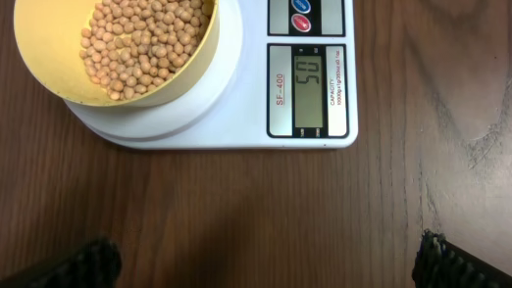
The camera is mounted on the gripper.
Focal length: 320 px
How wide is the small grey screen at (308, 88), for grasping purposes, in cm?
1.9 centimeters

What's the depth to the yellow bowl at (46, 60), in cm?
18.4 centimeters

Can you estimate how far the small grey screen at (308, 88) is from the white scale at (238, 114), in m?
0.050 meters

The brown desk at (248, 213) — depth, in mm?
220 millimeters

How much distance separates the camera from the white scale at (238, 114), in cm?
21.5 centimeters

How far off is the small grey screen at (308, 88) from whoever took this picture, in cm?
21.7 centimeters

